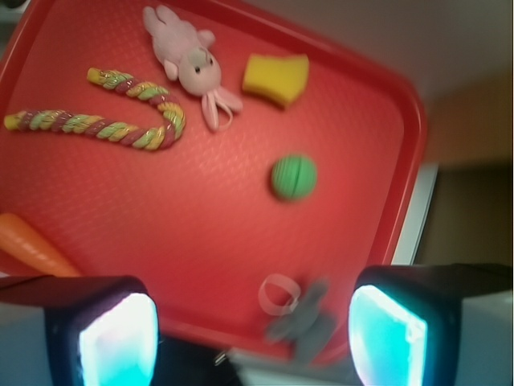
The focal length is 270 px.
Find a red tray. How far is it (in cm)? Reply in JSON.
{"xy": [186, 217], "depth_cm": 25.0}
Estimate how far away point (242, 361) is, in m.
0.251
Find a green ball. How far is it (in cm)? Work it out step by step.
Location: (295, 173)
Endpoints: (271, 177), (316, 177)
Apparent size = 316 - 271 = 45 px
True size ≈ 4.0 cm
Depth = focal length × true size / apparent size = 270 × 4.0 / 45 = 24.0 cm
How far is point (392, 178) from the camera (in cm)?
28.4
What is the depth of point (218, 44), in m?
0.252
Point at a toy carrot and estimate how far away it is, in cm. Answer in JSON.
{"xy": [22, 241], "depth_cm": 21.3}
